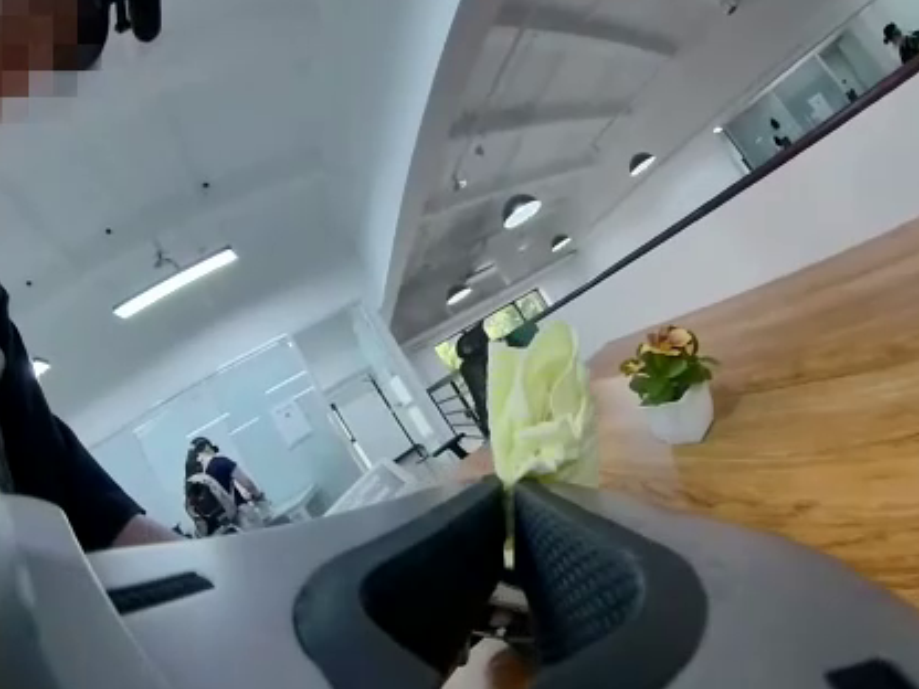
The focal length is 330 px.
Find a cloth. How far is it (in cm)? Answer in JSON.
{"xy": [542, 394], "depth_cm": 11.7}
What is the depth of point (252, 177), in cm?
278.0
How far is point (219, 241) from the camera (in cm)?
303.3
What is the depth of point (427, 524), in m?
0.073
